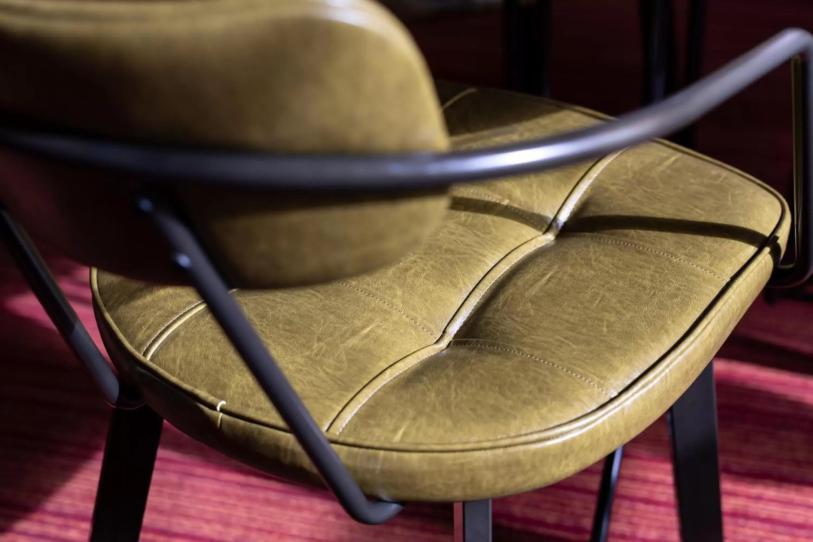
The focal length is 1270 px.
- What's the span of the olive green leather seat cushion @ <481, 319> along its longest direction in cm? Roughly is fine.
- 46cm
- what is distance of the olive green leather seat cushion @ <481, 319> to the camera
In cm, please. Roughly is fine.
- 93cm
